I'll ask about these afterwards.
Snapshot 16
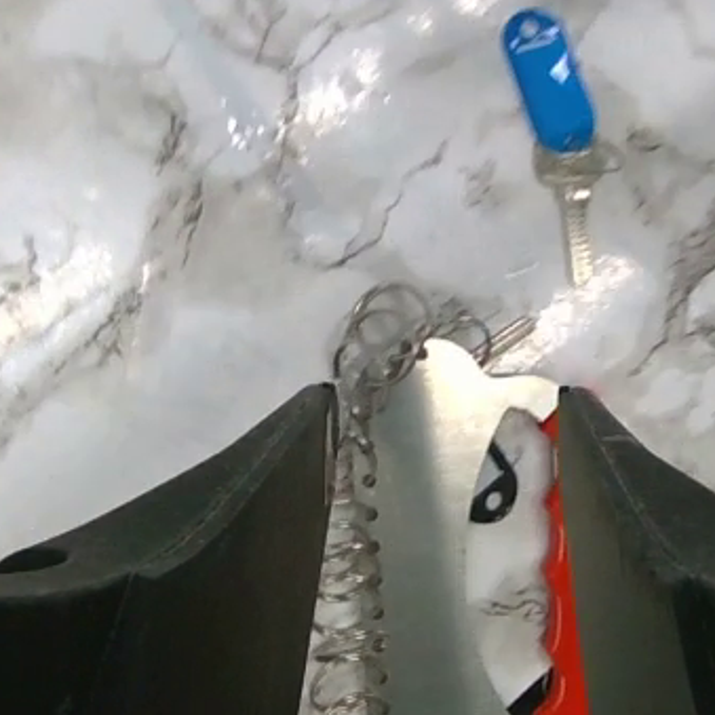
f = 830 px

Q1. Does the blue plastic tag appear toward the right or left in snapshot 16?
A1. right

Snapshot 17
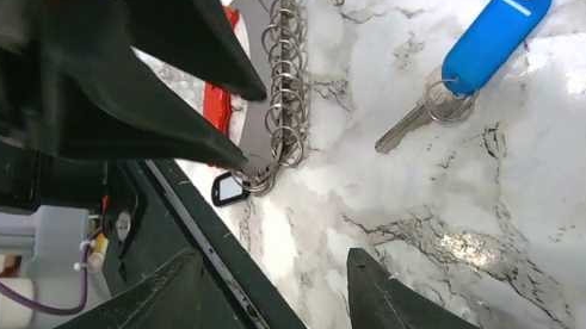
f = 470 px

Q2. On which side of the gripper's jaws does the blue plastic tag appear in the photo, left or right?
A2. right

